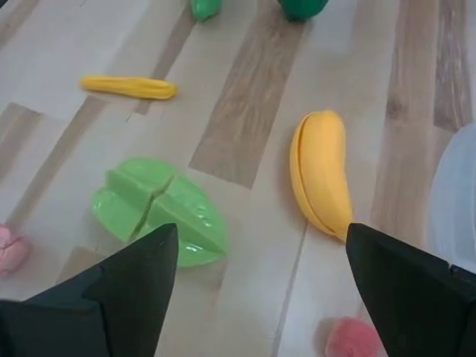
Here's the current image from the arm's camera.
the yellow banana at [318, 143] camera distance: 211 mm
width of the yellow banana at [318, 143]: 35 mm
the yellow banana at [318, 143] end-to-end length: 83 mm
